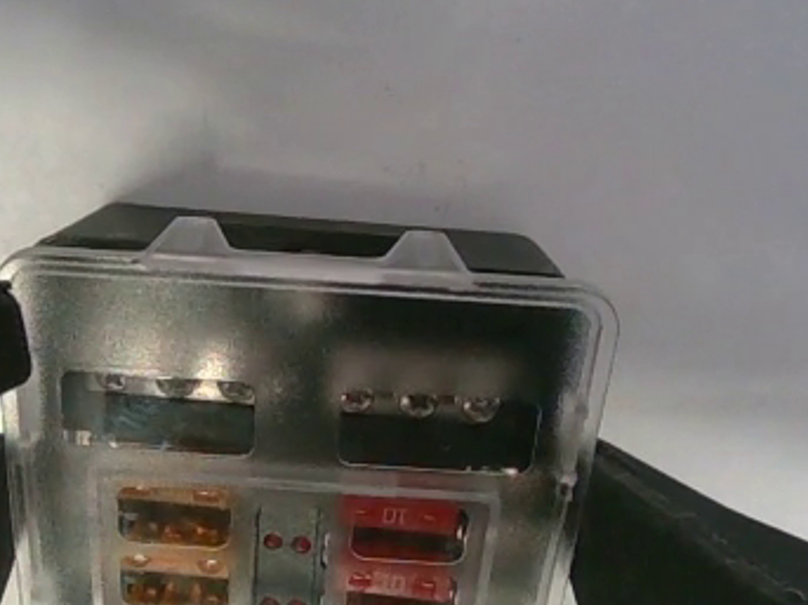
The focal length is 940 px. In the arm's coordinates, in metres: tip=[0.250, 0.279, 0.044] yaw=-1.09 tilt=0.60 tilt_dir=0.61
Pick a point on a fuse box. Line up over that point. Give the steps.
Fuse box: at (305, 439)
Spot straight below the gripper: (268, 463)
Error right in the picture ~ 0.008 m
Error up in the picture ~ 0.011 m
Picture right, in the arm's axes = (cos(yaw), sin(yaw)) = (cos(-1.09), sin(-1.09)) = (0.462, -0.887)
Picture up, in the arm's axes = (-sin(yaw), cos(yaw)) = (0.887, 0.462)
Move = error right * picture right + error up * picture up = 0.008 * (0.462, -0.887) + 0.011 * (0.887, 0.462) = (0.013, -0.002) m
Goal = tip + move = (0.250, 0.279) + (0.013, -0.002) = (0.263, 0.277) m
Length of the move = sqrt(0.013**2 + (-0.002)**2) = 0.013 m
Already lined up (within 0.02 m)? 0.013 < 0.02, so yes
